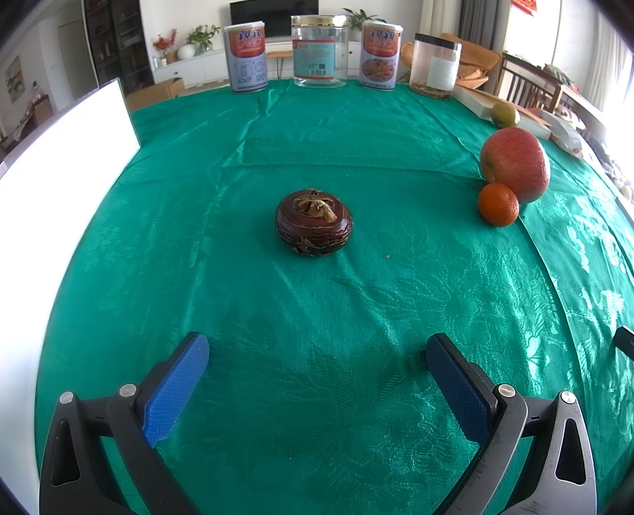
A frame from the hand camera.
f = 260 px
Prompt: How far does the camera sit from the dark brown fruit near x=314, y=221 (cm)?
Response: About 13.2 cm.

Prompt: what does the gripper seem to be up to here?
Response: it looks like it's open and about to reach for the dark brown fruit in front of it, though it hasn't grabbed anything yet.

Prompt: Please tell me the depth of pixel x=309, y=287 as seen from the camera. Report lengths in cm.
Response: About 13.2 cm.

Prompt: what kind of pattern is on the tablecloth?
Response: faint leafy, floral pattern

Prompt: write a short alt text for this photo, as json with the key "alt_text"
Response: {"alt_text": "a robot gripper's view of a covered table with some fruit and a row of cans and jars"}

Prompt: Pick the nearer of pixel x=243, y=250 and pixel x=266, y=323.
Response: Pixel x=266, y=323.

